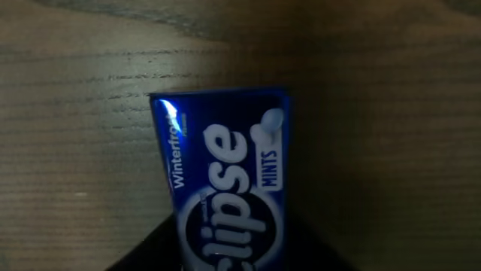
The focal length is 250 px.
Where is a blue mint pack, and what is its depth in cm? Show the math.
Pixel: (226, 173)
Endpoints: (168, 179), (284, 179)
Size in the image = 284 - 168 = 116 px
Actual size: about 3.2 cm
Distance = focal length * actual size / size in the image = 250 * 3.2 / 116 = 6.9 cm
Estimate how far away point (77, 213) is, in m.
0.096
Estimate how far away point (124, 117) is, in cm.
8.6
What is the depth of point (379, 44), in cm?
8.1
